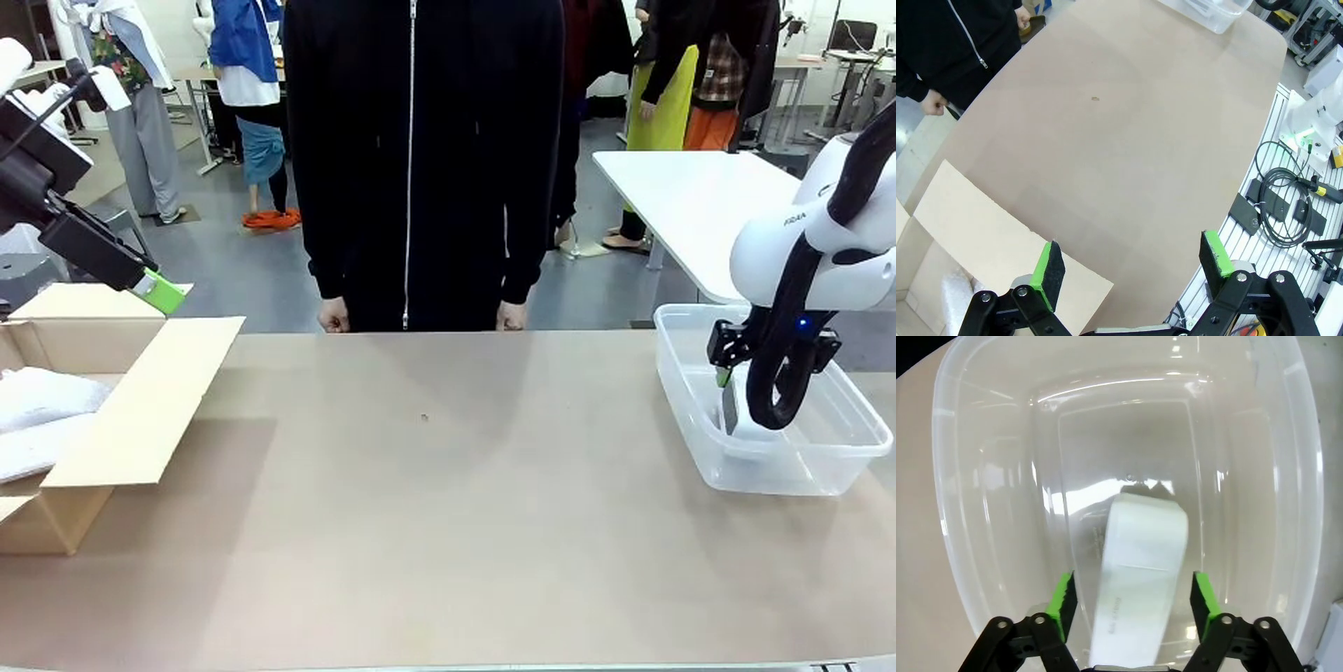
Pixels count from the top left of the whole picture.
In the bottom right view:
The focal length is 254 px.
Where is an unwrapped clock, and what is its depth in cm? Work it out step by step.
Pixel: (1139, 566)
Edges: (1100, 577), (1176, 588)
Size in pixels = √((1176 - 1100)² + (588 - 577)²) = 77 px
Physical size ≈ 4.8 cm
Distance = focal length × physical size / size in pixels = 254 × 4.8 / 77 = 15.8 cm
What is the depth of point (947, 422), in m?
0.12
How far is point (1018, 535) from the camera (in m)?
0.23
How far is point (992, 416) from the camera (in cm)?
15.6
